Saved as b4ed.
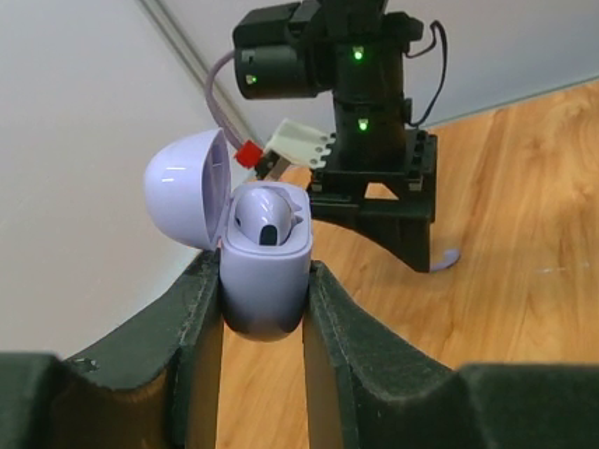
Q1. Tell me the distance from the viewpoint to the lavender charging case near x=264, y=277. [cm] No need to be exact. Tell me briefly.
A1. Roughly 11 centimetres from the viewpoint.

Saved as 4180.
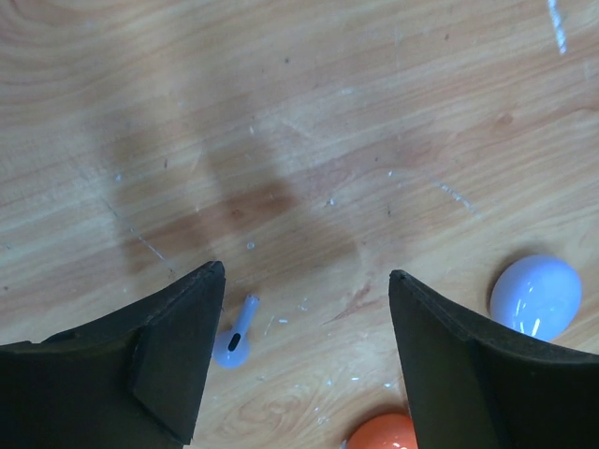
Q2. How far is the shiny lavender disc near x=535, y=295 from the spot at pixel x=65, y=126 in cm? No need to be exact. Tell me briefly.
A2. They're about 22 centimetres apart.

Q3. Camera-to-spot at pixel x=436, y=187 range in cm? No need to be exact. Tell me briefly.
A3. Approximately 17 centimetres.

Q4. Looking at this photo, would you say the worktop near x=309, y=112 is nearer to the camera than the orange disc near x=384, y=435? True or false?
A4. true

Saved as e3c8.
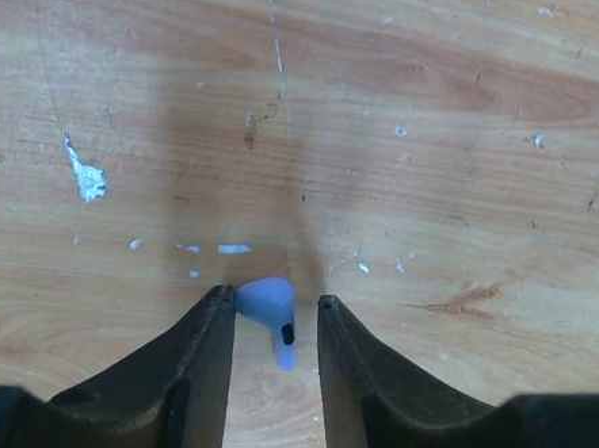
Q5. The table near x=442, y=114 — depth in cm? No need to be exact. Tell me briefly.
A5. The camera is 14 centimetres from the table near x=442, y=114.

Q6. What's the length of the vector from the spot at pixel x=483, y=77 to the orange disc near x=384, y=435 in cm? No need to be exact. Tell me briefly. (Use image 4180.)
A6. It comes to 18 centimetres.

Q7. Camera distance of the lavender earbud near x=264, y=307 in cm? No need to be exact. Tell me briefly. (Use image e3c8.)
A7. Its depth is about 15 centimetres.

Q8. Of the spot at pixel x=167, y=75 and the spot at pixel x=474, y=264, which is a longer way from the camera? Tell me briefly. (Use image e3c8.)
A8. The spot at pixel x=474, y=264 is further.

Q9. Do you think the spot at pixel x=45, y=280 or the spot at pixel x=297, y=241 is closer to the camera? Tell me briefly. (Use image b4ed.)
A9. The spot at pixel x=297, y=241 is the nearer one.

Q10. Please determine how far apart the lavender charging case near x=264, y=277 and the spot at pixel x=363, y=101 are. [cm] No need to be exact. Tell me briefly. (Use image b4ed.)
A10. 31 centimetres or so.

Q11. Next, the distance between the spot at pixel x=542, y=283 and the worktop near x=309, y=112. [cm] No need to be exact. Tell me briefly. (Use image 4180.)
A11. I'd say 14 centimetres.

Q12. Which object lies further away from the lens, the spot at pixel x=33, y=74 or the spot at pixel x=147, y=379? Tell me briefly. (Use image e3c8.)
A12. The spot at pixel x=33, y=74.

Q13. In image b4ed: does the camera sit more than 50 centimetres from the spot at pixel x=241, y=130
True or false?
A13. true

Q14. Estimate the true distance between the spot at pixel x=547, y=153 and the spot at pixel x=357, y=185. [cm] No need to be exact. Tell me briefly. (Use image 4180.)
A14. The distance is about 11 centimetres.

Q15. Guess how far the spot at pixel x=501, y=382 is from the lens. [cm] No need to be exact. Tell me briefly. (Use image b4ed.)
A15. The camera is 3 centimetres from the spot at pixel x=501, y=382.

